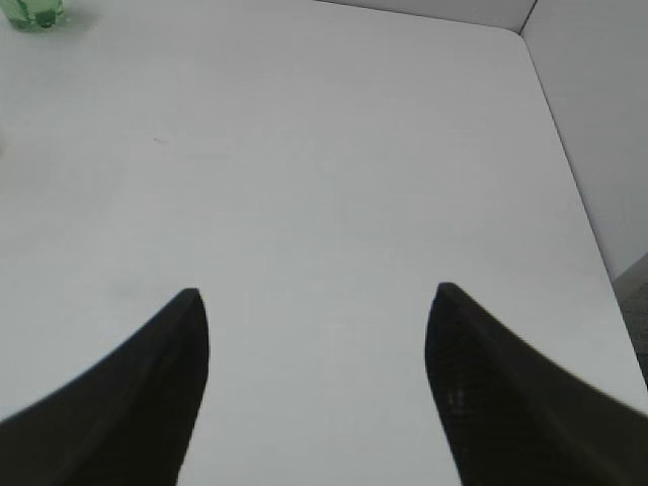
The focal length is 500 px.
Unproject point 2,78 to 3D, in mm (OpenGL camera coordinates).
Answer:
(-316, 143, -489)

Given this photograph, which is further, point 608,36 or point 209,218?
point 608,36

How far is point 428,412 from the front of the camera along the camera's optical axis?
13.94 inches

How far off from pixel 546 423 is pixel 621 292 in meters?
0.45

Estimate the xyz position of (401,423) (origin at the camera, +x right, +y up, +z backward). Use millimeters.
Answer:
(52, -139, -348)

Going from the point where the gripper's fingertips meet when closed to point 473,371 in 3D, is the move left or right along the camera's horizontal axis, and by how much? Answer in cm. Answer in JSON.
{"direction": "right", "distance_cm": 2.9}

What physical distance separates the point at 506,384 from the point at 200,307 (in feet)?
0.21

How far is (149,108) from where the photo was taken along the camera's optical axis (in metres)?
0.49

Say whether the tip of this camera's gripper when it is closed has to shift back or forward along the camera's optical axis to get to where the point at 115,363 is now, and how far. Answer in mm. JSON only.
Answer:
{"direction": "back", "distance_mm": 37}

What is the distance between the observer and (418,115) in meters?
0.53

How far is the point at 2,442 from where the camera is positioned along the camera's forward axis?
6.3 centimetres

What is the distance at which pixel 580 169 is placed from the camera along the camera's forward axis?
1.654 feet

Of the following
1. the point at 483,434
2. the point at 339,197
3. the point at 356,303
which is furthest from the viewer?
the point at 339,197

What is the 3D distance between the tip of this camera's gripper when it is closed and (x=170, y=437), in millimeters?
42

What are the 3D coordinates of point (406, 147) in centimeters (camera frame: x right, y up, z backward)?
(8.1, 7.8, -50.3)

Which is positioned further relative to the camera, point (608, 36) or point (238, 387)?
point (608, 36)

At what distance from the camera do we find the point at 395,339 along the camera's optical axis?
383mm

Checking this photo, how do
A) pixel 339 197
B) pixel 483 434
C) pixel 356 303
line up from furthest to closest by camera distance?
pixel 339 197
pixel 356 303
pixel 483 434

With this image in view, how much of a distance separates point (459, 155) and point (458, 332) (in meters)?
0.43

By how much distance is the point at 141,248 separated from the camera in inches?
15.82

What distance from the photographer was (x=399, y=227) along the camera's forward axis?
0.45 metres

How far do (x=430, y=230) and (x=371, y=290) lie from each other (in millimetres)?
86

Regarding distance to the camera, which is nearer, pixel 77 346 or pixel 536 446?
pixel 536 446

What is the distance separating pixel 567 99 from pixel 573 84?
0.054 feet

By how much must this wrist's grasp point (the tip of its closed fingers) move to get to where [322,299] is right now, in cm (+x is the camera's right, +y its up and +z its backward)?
(-0.2, -3.4, -27.4)

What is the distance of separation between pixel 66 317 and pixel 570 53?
54.6 cm

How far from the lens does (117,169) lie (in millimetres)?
444
